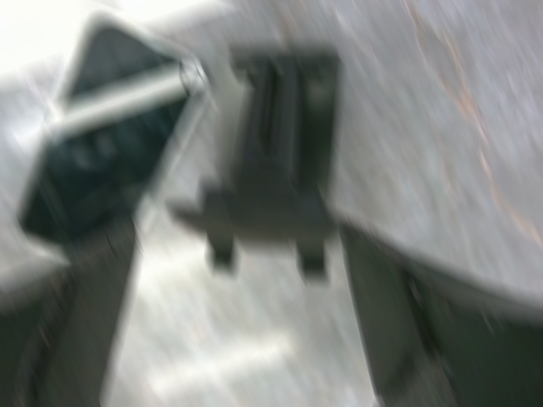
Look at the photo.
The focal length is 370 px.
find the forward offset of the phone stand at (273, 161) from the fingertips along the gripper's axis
approximately 0.024m
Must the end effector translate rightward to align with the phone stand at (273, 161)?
yes
